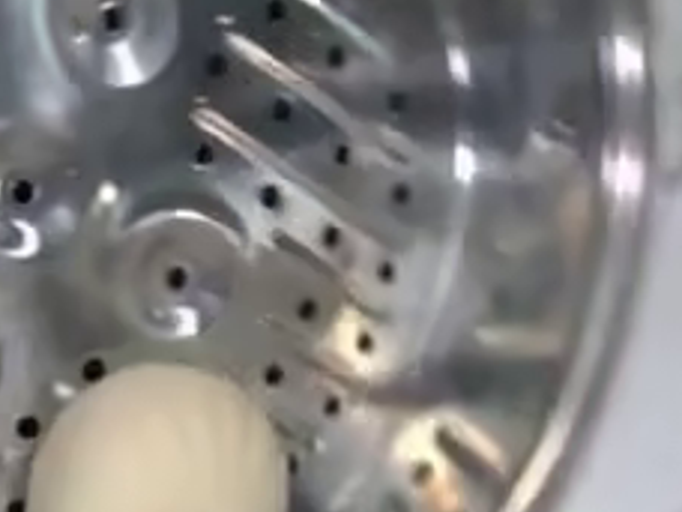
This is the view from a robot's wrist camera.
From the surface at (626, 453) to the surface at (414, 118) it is 35.2 cm.
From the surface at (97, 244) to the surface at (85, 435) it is 5.6 cm.
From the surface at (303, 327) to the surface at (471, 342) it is 5.1 cm.
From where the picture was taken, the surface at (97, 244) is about 26.7 cm away.
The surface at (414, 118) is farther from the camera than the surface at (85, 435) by 8.0 cm.
